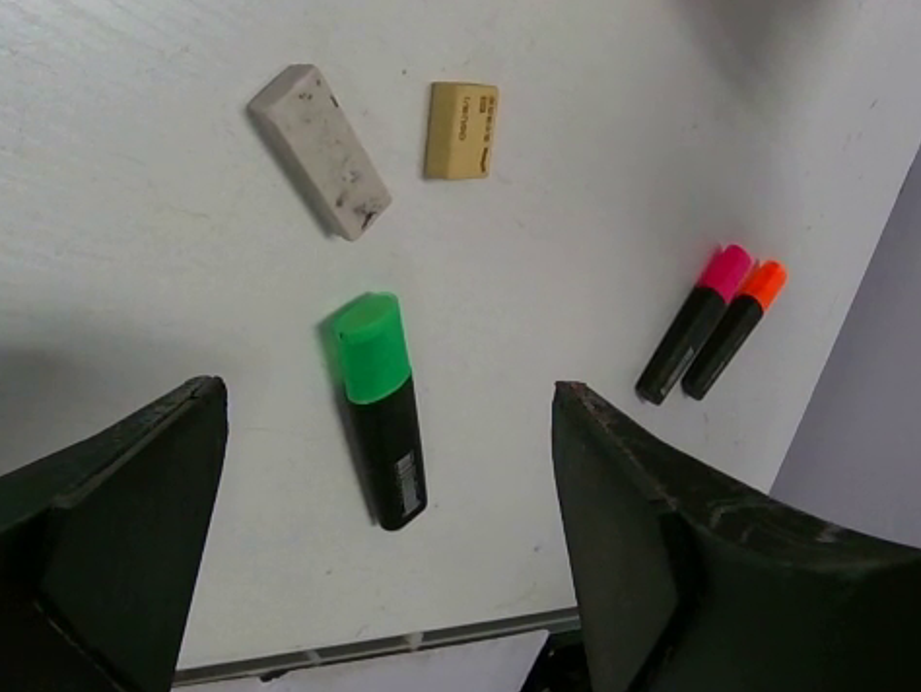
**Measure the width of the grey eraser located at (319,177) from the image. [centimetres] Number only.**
2.3

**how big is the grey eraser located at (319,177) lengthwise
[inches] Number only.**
2.1

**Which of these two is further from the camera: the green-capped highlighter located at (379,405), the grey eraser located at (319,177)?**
green-capped highlighter

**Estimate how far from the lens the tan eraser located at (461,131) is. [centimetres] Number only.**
26.2

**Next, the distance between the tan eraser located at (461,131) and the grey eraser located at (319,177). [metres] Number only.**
0.060

